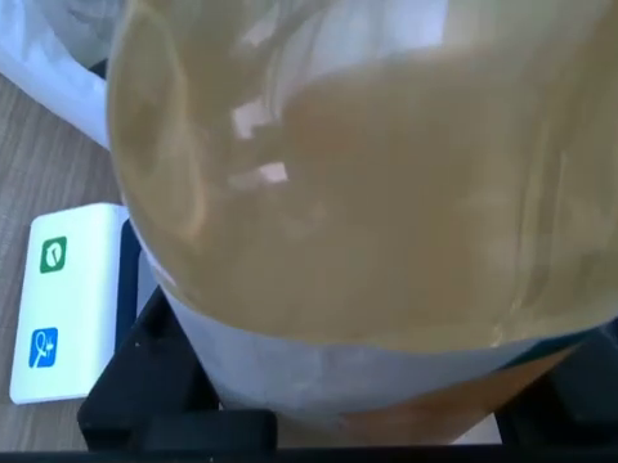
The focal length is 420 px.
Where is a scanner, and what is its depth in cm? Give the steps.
Pixel: (72, 320)
Opposite edges: (73, 397), (99, 204)
Span in pixels = √((99 − 73)² + (397 − 204)²) = 195 px
Physical span ≈ 9.5 cm
Depth = focal length × physical span ÷ span in pixels = 420 × 9.5 ÷ 195 = 20.5 cm
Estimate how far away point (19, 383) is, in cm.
20.2
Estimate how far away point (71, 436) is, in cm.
22.5
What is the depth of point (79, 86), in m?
0.203
